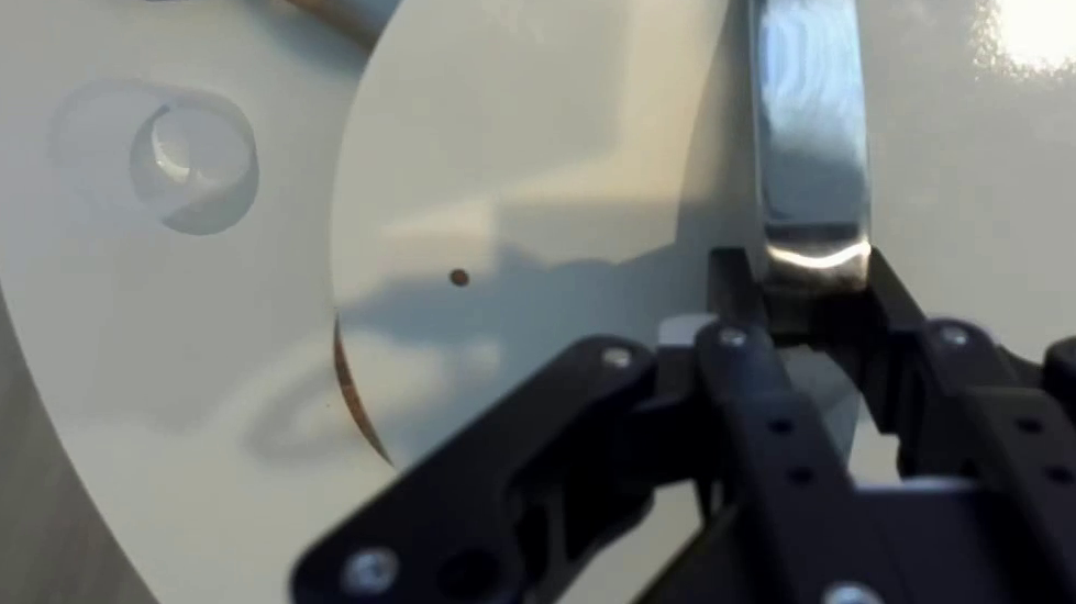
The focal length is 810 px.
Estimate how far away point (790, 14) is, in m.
0.159
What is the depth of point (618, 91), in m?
0.177
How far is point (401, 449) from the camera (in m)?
0.191
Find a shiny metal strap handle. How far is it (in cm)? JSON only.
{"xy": [803, 26], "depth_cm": 15.8}
